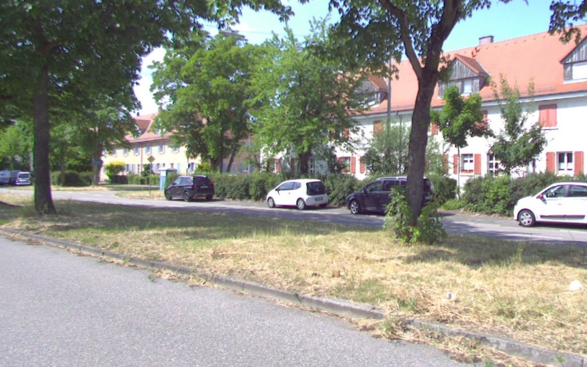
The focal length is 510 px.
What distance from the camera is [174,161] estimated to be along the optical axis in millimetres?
71354

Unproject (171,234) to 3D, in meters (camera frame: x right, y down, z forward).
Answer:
(-2.56, 1.05, 11.49)

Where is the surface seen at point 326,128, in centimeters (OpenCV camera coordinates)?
(181, -291, 2768)

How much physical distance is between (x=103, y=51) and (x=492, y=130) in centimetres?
1521

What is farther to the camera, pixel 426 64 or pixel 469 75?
pixel 469 75

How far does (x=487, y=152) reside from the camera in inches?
873

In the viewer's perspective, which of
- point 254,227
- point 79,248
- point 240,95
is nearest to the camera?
point 79,248

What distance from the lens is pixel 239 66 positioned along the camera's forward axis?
3869 centimetres

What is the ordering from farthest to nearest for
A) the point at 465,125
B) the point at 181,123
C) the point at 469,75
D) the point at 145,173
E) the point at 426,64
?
the point at 145,173 → the point at 181,123 → the point at 469,75 → the point at 465,125 → the point at 426,64

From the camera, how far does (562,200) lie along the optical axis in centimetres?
1593

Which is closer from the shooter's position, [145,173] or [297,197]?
[297,197]

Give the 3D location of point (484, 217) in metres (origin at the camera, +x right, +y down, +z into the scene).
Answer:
(7.77, 1.39, 20.20)

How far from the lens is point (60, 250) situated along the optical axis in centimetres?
1065

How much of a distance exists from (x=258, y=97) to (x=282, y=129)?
7.95 m

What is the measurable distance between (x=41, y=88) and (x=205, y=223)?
237 inches

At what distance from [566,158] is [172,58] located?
32677mm

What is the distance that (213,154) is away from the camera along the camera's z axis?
38.1 m

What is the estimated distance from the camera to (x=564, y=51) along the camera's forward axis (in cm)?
3053

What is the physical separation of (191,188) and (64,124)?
1093 centimetres

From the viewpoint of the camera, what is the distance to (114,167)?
83268 millimetres

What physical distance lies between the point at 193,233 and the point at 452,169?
17.3 metres

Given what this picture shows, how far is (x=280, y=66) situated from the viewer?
2804cm

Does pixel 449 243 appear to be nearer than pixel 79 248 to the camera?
Yes
